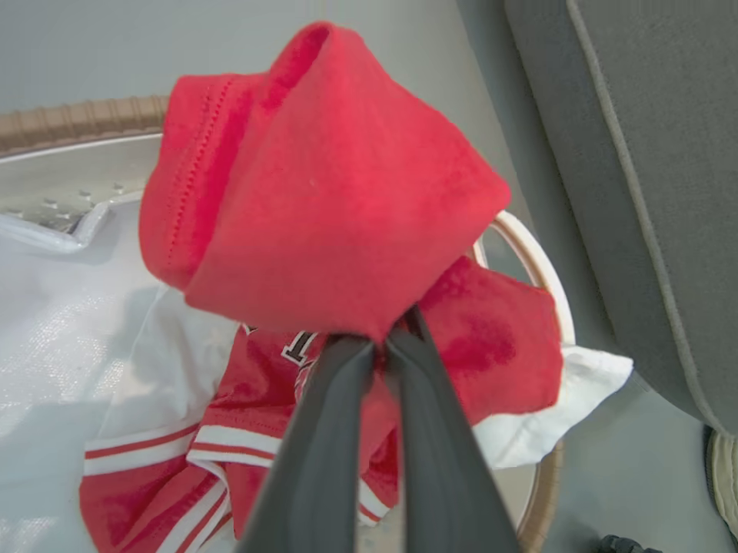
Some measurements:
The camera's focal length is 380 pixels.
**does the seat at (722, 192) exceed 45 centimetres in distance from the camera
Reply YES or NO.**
NO

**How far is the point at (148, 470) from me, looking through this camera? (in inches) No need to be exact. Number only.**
7

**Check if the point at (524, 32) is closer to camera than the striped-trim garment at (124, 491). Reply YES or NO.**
NO

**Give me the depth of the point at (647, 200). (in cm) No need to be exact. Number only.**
30

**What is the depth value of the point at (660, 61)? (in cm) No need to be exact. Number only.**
25

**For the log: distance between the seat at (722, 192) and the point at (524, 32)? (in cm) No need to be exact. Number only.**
23

